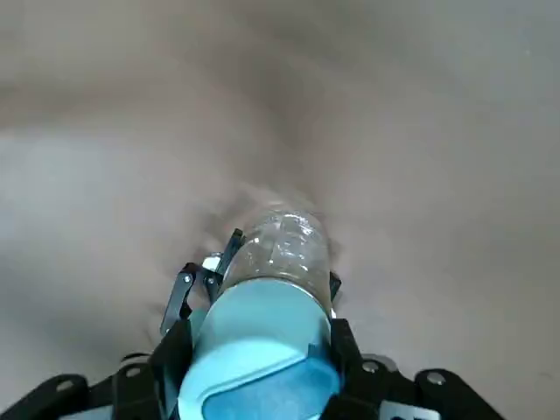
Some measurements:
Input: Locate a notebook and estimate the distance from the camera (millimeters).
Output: I don't see any notebook in this image.
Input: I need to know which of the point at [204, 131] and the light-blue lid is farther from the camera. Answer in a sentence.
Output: Comparing the point at [204, 131] with the light-blue lid, the object at greater depth is the point at [204, 131].
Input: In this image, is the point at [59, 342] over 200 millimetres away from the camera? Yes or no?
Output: yes
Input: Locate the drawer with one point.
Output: I don't see the drawer anywhere in the frame.
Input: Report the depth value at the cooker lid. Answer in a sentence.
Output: The camera can't see the cooker lid from here.
